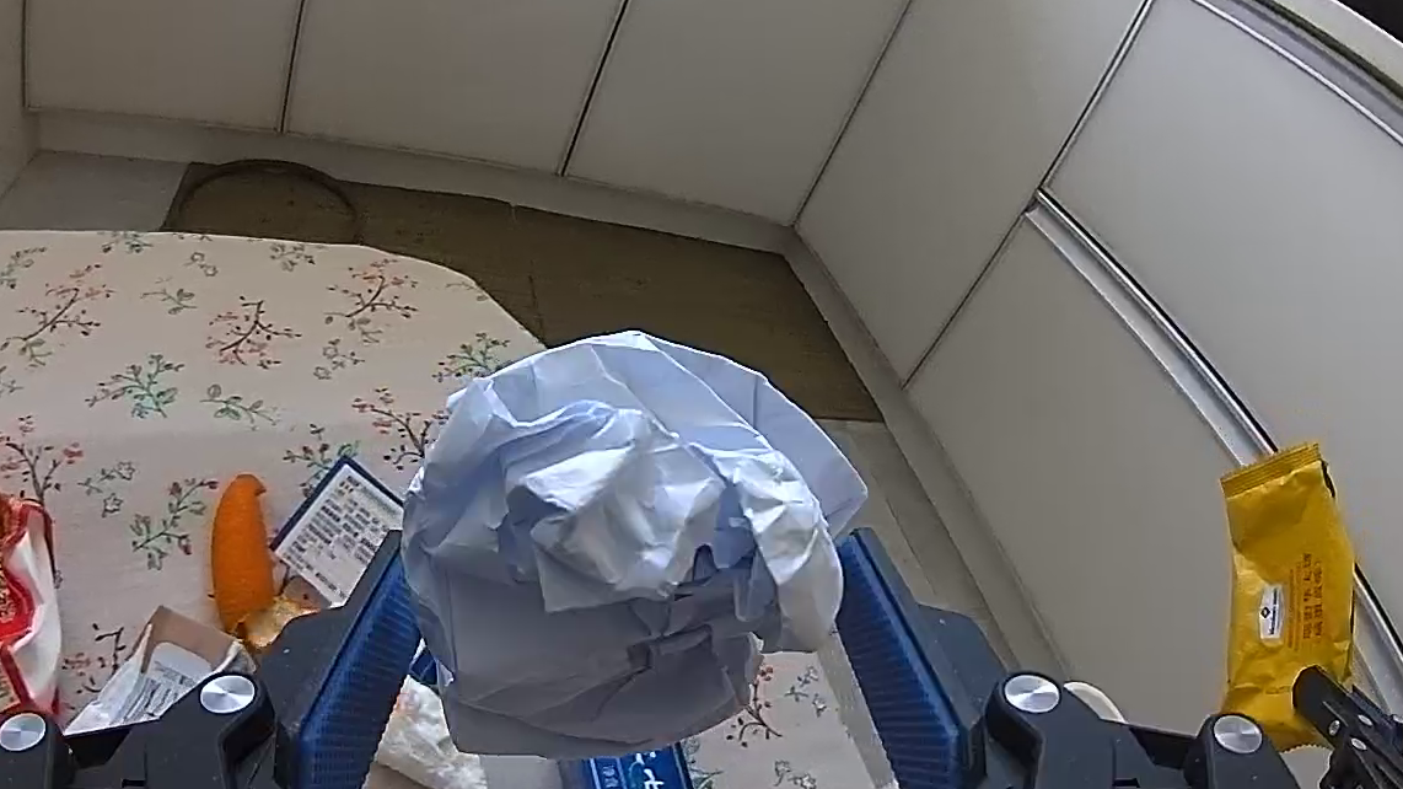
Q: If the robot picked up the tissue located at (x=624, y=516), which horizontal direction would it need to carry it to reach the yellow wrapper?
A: right
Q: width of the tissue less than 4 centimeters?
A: nope
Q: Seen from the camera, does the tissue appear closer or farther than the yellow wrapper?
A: closer
